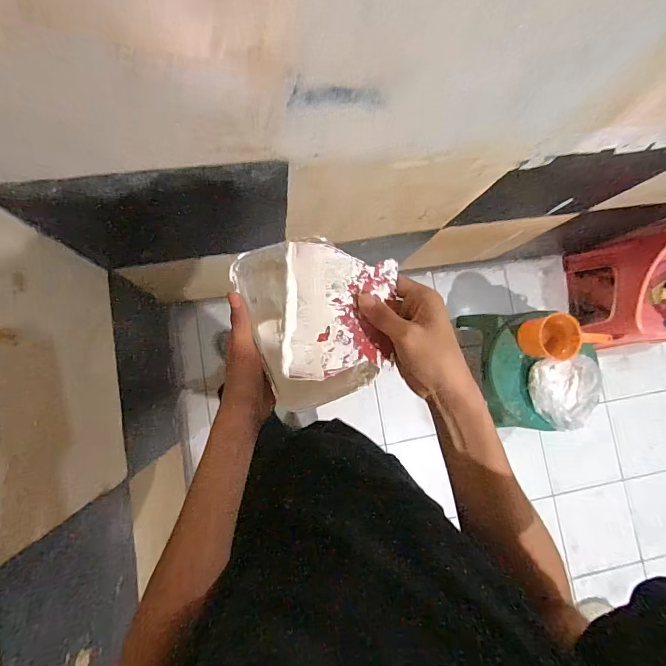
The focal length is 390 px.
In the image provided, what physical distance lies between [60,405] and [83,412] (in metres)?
0.07

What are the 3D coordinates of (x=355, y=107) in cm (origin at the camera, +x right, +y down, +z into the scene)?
(2.6, -25.9, 44.5)

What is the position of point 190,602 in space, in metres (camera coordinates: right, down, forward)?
(-0.121, 0.228, 0.334)

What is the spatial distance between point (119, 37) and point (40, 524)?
1.923ft

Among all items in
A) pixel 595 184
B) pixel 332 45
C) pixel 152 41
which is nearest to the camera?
pixel 152 41

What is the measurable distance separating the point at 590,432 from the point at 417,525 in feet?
4.72

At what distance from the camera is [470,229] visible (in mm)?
1309

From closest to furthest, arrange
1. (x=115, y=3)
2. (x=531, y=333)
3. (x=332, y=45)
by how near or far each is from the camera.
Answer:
(x=115, y=3) → (x=332, y=45) → (x=531, y=333)

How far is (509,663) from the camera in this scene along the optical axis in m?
0.33

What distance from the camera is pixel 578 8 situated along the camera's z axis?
37.3cm

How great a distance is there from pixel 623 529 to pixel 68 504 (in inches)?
69.64

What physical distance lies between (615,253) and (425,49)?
46.74 inches

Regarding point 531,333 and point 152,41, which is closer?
point 152,41

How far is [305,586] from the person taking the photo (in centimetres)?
37.7

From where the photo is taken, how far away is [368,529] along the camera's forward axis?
41.4 cm

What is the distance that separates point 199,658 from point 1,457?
1.125 feet

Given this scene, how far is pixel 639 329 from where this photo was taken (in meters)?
1.25

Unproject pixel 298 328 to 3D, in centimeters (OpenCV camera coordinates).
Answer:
(-3.2, -0.4, 36.0)

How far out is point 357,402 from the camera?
1.42 metres

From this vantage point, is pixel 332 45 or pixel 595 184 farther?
pixel 595 184

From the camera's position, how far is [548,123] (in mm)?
553

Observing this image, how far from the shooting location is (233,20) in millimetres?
309
